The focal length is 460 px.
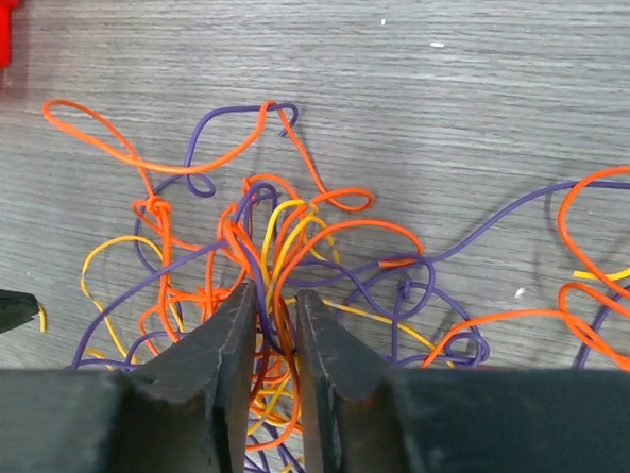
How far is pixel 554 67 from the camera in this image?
6.18 inches

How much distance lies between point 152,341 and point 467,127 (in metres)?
0.156

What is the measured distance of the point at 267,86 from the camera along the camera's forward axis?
18.4cm

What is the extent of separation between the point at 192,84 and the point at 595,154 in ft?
0.501

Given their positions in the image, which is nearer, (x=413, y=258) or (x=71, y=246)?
(x=413, y=258)

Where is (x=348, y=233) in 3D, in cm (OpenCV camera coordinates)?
(1.3, -0.1, 17.6)

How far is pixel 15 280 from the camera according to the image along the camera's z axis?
0.221m

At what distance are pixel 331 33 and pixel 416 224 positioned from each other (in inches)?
3.14

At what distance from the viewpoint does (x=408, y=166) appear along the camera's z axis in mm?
170

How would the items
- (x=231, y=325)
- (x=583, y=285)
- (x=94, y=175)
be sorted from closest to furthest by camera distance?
(x=231, y=325) → (x=583, y=285) → (x=94, y=175)

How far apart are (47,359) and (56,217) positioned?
0.071 m

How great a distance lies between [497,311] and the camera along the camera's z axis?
0.162m

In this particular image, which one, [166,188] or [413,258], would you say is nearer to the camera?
[413,258]

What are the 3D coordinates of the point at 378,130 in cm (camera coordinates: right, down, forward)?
(2.3, -3.9, 17.2)

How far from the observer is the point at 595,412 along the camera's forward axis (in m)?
0.034

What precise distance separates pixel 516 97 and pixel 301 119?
7.6 cm

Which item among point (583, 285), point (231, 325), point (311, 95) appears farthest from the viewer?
point (311, 95)

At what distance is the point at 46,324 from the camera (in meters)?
0.216

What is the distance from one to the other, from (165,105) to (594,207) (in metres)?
0.168

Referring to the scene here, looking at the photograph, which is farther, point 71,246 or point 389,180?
point 71,246

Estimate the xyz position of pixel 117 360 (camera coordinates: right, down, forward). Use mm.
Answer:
(-91, 57, 205)

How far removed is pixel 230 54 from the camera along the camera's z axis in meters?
0.189

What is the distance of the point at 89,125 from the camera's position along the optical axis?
0.683 ft
